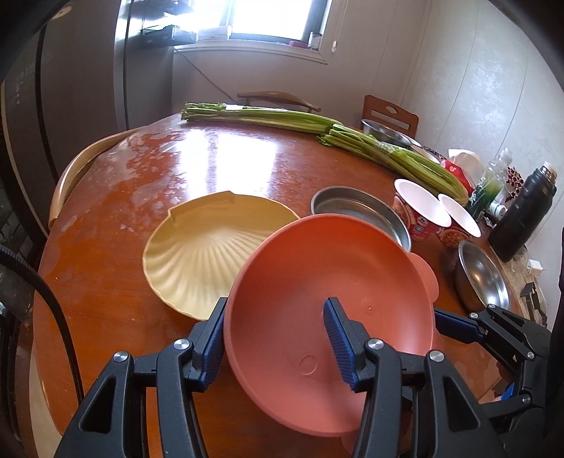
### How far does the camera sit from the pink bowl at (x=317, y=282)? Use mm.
145

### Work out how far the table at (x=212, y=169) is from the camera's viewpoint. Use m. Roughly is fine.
0.31

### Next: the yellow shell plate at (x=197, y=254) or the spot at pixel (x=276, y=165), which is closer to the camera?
yellow shell plate at (x=197, y=254)

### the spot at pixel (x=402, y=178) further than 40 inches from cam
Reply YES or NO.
NO

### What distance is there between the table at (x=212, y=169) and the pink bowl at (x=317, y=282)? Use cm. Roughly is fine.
25

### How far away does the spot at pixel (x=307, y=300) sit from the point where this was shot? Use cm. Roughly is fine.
14

